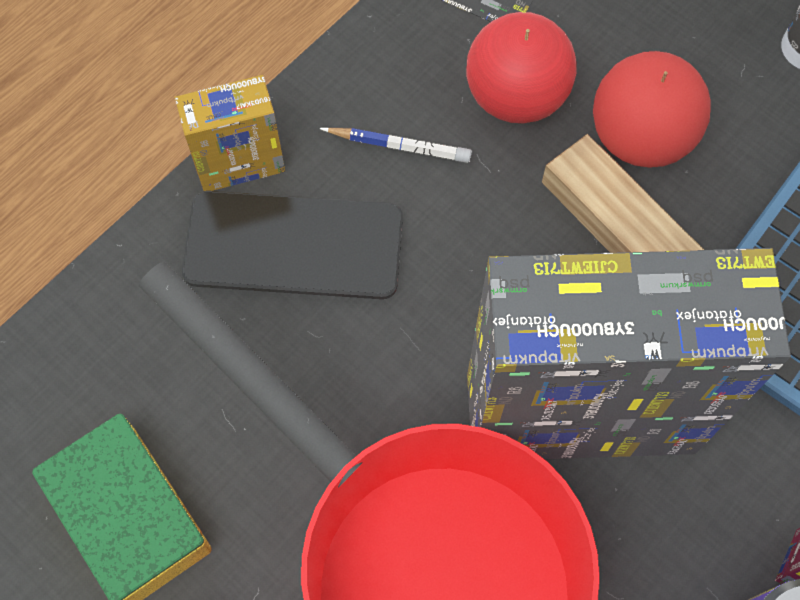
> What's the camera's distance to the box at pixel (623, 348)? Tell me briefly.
I'd say 58.7 centimetres.
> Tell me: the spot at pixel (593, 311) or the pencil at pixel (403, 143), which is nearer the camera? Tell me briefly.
The spot at pixel (593, 311) is in front.
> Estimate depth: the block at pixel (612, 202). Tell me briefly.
About 81.4 centimetres from the camera.
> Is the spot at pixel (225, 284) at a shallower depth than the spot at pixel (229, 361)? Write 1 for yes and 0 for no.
0
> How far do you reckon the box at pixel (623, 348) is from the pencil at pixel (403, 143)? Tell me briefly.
approx 32.2 centimetres
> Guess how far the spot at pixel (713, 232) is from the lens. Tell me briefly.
About 83.8 centimetres.
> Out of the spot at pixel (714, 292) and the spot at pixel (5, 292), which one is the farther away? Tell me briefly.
The spot at pixel (5, 292) is deeper.
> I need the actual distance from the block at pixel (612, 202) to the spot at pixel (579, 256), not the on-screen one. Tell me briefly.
Estimated: 22.0 centimetres.
